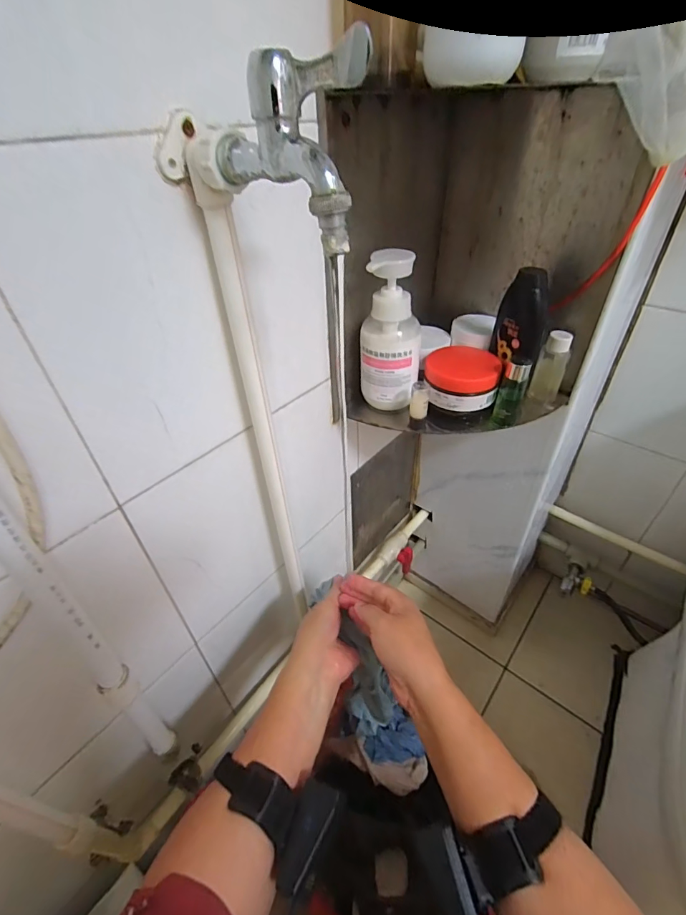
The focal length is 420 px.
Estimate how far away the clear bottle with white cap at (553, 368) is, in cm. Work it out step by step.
Edges: (563, 330), (539, 404)
Real size ~ 10.3 cm
Apparent size = sqrt((563 - 539)**2 + (404 - 330)**2) = 78 px
Depth = focal length * real size / apparent size = 420 * 10.3 / 78 = 55.5 cm
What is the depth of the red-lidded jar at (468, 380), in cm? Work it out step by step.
Edges: (424, 377), (500, 377)
Real size ~ 9.8 cm
Apparent size = 500 - 424 = 76 px
Depth = focal length * real size / apparent size = 420 * 9.8 / 76 = 54.2 cm
